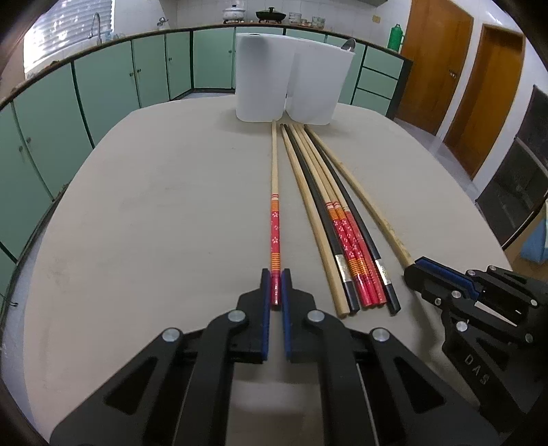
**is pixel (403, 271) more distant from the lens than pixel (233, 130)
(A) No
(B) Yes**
A

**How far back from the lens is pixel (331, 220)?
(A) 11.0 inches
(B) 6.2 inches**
B

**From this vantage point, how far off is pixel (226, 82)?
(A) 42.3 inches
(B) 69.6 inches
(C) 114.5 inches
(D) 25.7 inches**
B

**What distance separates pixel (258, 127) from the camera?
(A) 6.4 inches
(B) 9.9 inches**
B

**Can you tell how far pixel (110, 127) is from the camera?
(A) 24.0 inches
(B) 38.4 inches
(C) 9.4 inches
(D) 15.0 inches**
B

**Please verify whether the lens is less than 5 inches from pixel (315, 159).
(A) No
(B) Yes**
A

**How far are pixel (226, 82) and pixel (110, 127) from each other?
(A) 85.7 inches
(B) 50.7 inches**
B

